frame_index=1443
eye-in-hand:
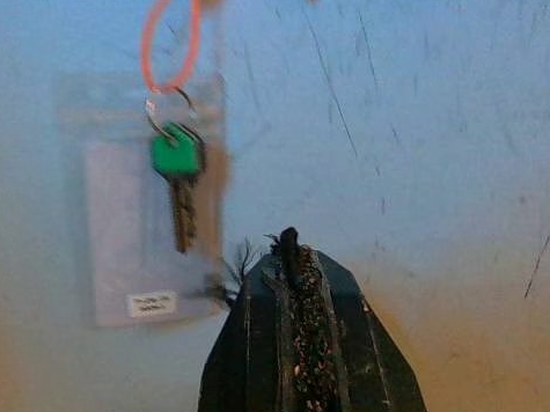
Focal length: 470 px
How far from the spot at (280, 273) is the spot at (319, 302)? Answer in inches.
0.5 inches
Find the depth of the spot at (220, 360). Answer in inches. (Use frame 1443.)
3.0 inches
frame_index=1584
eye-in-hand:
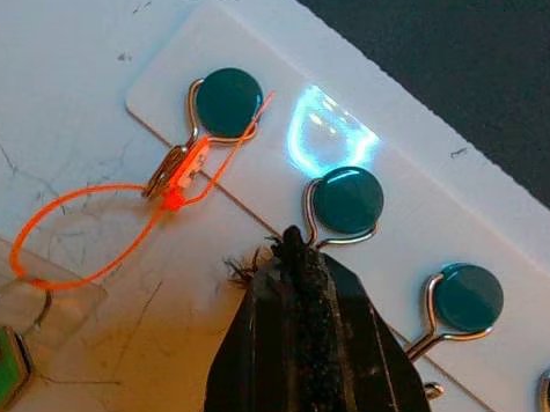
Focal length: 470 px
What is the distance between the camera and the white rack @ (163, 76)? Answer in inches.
5.4 inches
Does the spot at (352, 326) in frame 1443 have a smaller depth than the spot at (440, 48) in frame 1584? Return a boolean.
true
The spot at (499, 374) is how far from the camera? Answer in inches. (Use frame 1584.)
5.5 inches
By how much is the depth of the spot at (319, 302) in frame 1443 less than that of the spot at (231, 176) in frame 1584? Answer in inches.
1.9 inches
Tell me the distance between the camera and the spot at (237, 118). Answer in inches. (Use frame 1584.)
5.3 inches
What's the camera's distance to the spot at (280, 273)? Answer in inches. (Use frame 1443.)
3.8 inches
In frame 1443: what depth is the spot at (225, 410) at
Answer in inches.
2.8 inches
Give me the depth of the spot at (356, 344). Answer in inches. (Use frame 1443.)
3.1 inches
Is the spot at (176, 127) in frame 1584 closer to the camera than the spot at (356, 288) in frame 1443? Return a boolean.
false
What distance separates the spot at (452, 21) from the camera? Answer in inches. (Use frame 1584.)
5.9 inches
